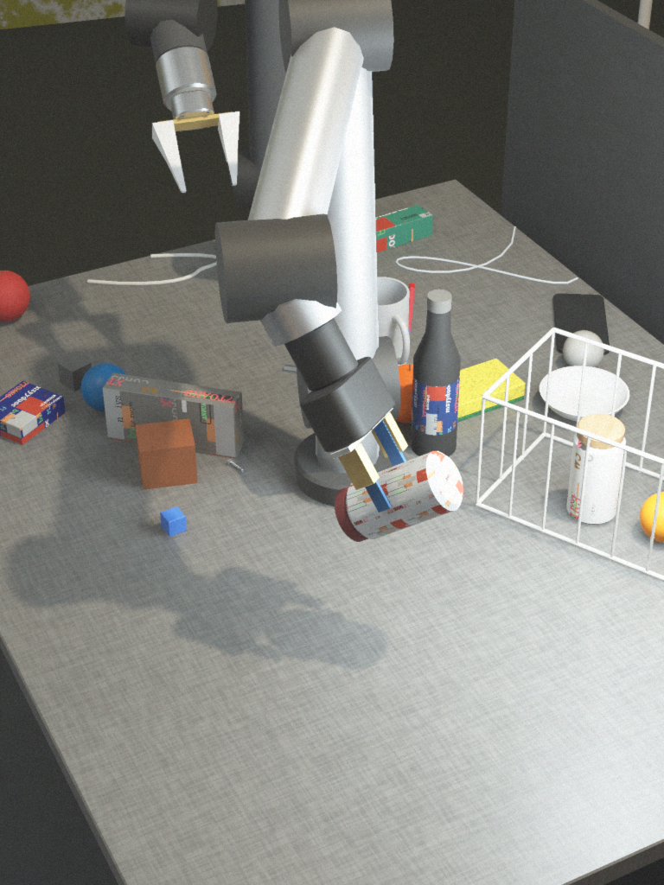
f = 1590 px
Of the spot at (x=655, y=733) and the phone at (x=579, y=316), the shallower in depth is the spot at (x=655, y=733).
The estimated distance from the jar at (x=406, y=495) to the phone at (x=579, y=316) is 0.79 metres.
Measured from the camera, the closer of the jar at (x=406, y=495) and the spot at (x=240, y=85) is the jar at (x=406, y=495).
As the crow flies, the box at (x=173, y=404) to the bottle at (x=436, y=381) is 0.34 metres.
The range from the camera to the box at (x=173, y=404) is 2.05 metres.
